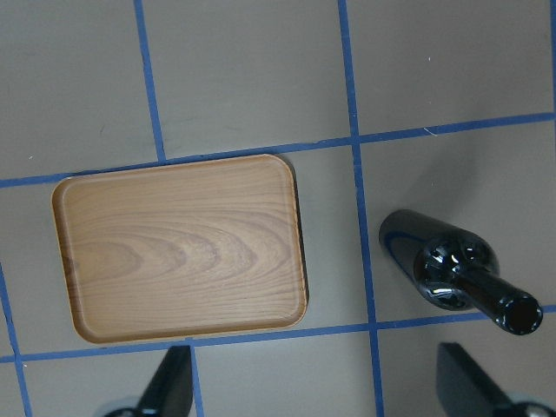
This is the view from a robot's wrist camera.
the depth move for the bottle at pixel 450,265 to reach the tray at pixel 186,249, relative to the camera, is farther
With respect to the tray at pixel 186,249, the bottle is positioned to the right in the frame.
